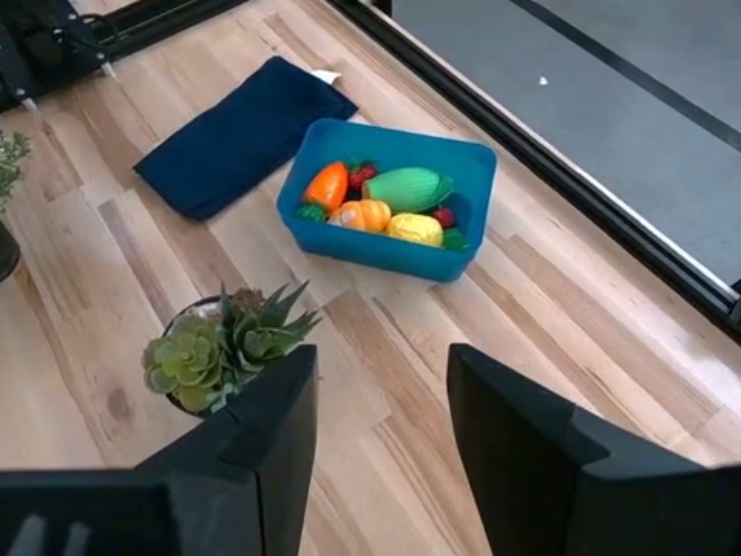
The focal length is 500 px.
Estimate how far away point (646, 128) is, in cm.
172.4
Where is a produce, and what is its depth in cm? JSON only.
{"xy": [389, 201], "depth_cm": 48.4}
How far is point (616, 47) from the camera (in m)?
1.944
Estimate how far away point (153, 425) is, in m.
0.431
